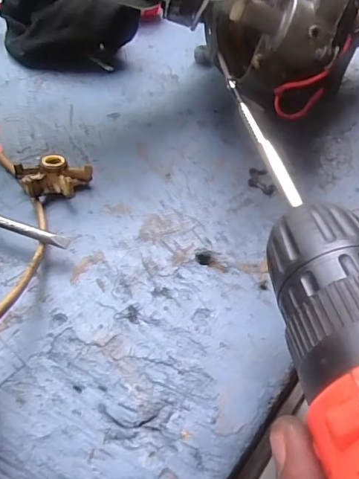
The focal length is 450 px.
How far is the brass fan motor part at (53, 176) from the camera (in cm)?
24.3
